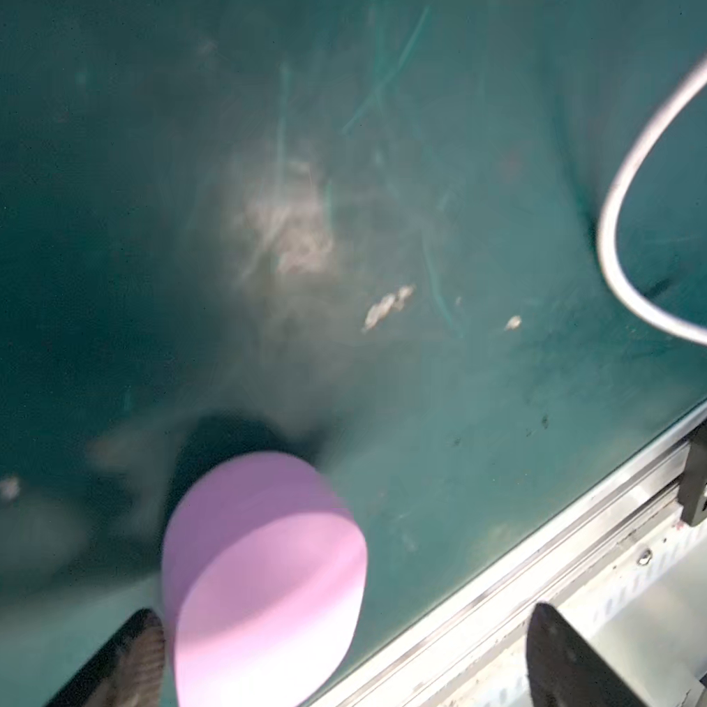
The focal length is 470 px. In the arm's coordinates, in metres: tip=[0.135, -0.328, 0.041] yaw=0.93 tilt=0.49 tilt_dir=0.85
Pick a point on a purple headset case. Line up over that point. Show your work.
Purple headset case: pixel (260, 590)
Where the gripper would land: (339, 603)
Error right in the picture ≈ -0.016 m
Error up in the picture ≈ 0.011 m
Picture right, in the arm's axes = (cos(yaw), sin(yaw)) = (cos(0.93), sin(0.93)) = (0.598, 0.802)
Picture up, in the arm's axes = (-sin(yaw), cos(yaw)) = (-0.802, 0.598)
Move = error right × picture right + error up × picture up = -0.016 × (0.598, 0.802) + 0.011 × (-0.802, 0.598) = (-0.018, -0.006) m
Target = tip + move = (0.135, -0.328) + (-0.018, -0.006) = (0.117, -0.334) m
Distance to move = √((-0.018)² + (-0.006)²) = 0.019 m
Lined up before moving (within 0.02 m)? 0.019 < 0.02, so yes
